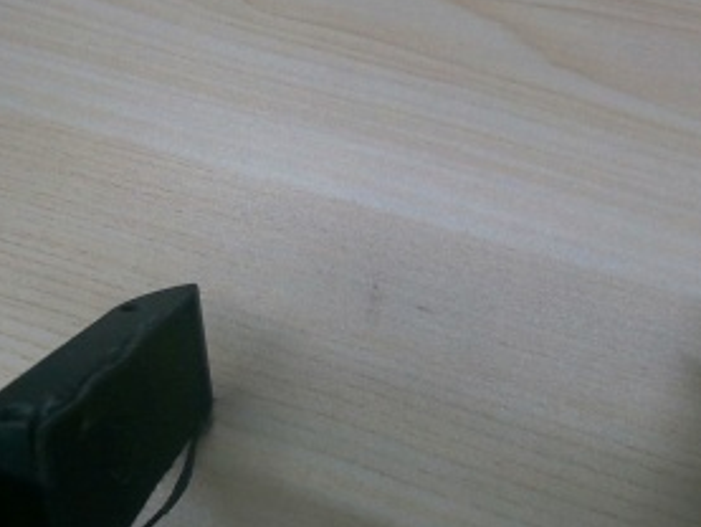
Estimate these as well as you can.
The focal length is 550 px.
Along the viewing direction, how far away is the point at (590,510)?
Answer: 84 mm
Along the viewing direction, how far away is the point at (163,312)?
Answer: 76 mm
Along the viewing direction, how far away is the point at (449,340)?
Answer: 100 mm
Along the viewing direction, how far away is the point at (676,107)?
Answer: 119 mm
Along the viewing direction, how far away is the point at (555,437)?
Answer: 90 mm
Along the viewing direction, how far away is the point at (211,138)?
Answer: 129 mm
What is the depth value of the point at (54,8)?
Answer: 156 mm
